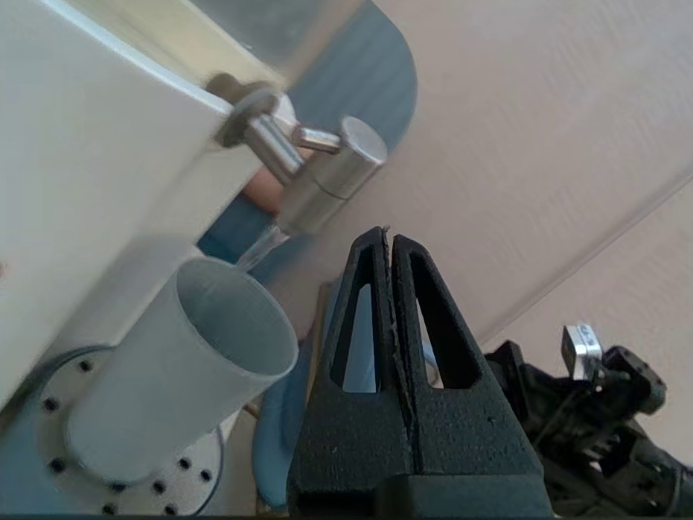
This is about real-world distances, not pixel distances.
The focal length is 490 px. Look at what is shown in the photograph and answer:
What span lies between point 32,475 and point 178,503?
81 millimetres

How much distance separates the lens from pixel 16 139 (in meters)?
0.176

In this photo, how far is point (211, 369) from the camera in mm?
226

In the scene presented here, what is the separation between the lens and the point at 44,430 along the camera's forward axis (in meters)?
0.267

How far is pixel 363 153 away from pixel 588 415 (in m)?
0.294

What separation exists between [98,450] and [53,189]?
0.150 m

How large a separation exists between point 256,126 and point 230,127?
12 millimetres

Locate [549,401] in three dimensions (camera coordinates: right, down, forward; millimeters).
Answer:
(162, 112, 387)

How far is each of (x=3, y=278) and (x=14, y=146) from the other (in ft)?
0.217

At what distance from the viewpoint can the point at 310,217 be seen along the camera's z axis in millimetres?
245

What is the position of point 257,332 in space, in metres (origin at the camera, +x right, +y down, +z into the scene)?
(-0.053, 0.043, 0.290)

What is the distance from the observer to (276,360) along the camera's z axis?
27.6 centimetres

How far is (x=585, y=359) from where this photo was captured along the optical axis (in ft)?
1.223

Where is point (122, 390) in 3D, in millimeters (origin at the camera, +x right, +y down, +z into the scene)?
(-116, 67, 249)

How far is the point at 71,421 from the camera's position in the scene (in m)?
0.273

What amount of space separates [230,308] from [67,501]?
13.1 centimetres

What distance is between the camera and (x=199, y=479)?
31.0 centimetres

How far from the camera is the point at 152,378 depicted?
0.239 m
